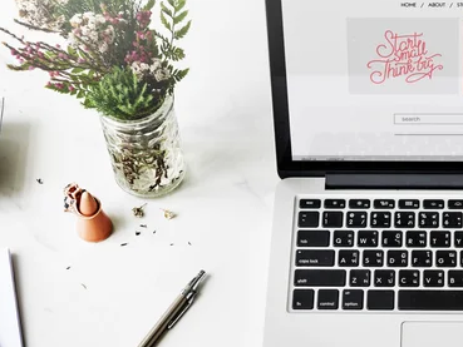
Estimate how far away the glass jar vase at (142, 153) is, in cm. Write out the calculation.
Edge pixels: (171, 95), (134, 196)
True size ≈ 11.6 cm
Size in the image = √((171 − 134)² + (196 − 95)²) = 108 px
Focal length ≈ 970 px
Depth = focal length × true size / size in the image = 970 × 11.6 / 108 = 104.2 cm
